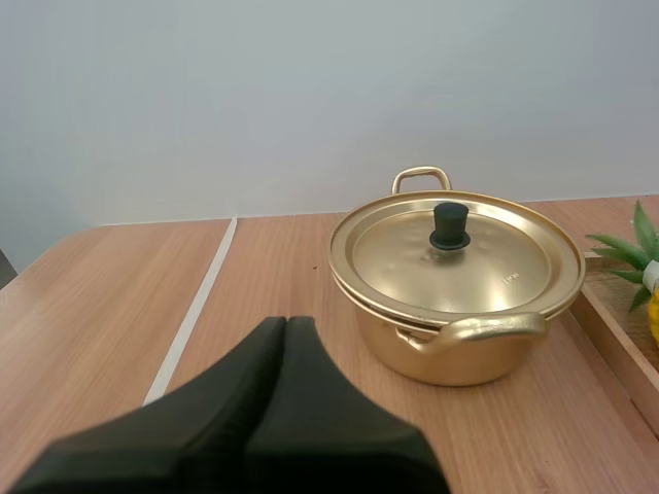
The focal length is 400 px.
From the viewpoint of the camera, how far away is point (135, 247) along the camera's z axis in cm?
45.9

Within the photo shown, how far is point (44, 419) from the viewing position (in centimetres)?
26.4

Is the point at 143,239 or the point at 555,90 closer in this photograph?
the point at 555,90

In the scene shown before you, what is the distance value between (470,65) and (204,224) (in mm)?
351

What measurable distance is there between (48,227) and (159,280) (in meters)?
0.239

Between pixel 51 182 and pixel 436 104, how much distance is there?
462mm

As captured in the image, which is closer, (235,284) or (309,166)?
(235,284)

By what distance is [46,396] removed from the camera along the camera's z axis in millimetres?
281

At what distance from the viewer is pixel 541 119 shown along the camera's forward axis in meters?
0.432

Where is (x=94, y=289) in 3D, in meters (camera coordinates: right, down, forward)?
(-0.239, 0.043, 0.392)

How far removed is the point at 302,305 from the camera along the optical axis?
1.155ft

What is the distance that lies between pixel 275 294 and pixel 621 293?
0.289 meters

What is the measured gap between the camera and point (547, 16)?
0.379 metres

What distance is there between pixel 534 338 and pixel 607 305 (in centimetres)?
17.1

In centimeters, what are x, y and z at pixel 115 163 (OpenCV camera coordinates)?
(-26.1, -9.8, 46.9)

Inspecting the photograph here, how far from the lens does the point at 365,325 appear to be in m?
0.273

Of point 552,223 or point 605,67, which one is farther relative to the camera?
point 605,67

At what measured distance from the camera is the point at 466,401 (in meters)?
0.256

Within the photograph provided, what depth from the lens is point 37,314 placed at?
1.192ft

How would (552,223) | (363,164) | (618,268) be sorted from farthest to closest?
(363,164) → (618,268) → (552,223)

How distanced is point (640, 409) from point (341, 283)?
0.197m

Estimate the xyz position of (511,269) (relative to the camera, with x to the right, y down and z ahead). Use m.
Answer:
(0.111, 0.015, 0.255)

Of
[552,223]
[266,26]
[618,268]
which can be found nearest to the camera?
[552,223]
